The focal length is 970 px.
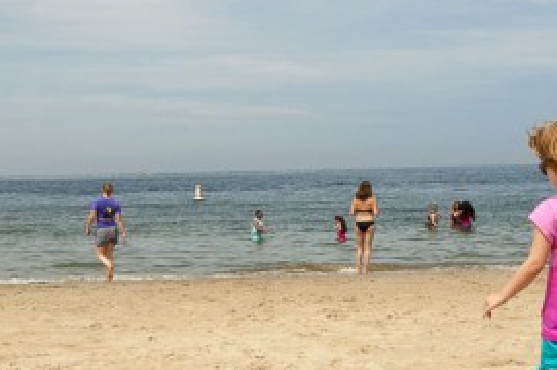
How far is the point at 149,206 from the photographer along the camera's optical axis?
212 ft

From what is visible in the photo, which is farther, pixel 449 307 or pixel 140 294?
pixel 140 294

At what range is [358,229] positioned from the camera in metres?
18.6

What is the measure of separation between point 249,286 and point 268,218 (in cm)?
3111

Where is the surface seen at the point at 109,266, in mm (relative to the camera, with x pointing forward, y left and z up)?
(18188, 3145, -1524)

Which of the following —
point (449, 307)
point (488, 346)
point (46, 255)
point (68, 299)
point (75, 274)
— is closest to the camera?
point (488, 346)

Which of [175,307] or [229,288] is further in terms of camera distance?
[229,288]

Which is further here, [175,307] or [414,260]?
[414,260]

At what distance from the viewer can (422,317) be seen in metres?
11.6

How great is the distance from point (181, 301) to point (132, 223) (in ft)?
98.9

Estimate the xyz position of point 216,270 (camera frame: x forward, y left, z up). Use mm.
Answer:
(21906, 1389, -1933)

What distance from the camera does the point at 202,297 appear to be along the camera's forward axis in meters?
14.9

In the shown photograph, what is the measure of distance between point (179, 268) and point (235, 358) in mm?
13975

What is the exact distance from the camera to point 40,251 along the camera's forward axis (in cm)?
2774

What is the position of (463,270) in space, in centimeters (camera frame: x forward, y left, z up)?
(1965, -377, -174)

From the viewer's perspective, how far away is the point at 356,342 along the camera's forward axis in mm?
9763

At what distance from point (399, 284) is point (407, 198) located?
2277 inches

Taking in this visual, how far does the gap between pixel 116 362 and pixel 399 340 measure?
9.49 feet

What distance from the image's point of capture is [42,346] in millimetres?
9869

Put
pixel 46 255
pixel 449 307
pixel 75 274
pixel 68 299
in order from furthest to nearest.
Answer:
1. pixel 46 255
2. pixel 75 274
3. pixel 68 299
4. pixel 449 307

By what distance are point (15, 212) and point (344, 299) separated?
155 feet

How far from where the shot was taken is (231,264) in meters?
23.4

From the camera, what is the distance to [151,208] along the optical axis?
60.8 metres
